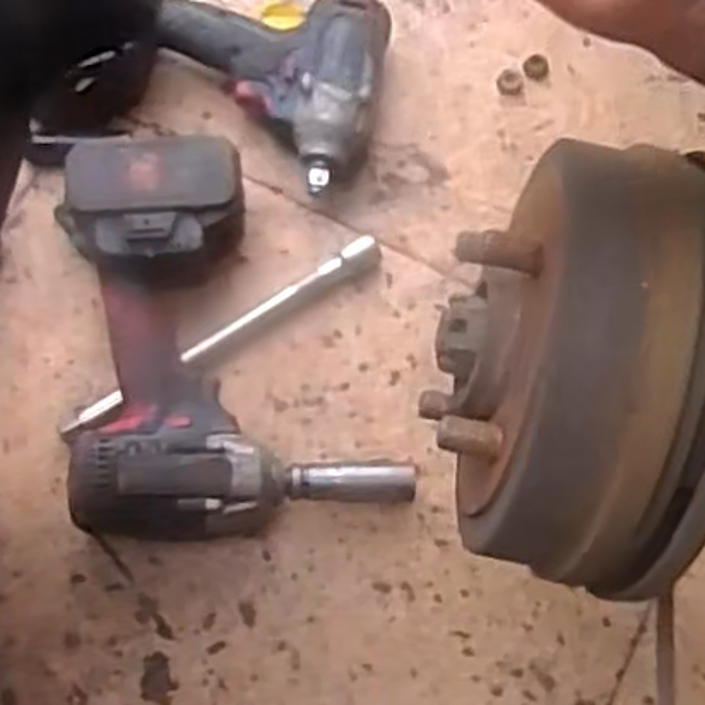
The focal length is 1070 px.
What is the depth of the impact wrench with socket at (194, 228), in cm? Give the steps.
Opposite edges: (204, 134), (204, 541)
Real span ≈ 26.0 cm
Apparent span = 541 - 134 = 407 px
Depth = focal length · real span / apparent span = 1070 · 26.0 / 407 = 68.4 cm
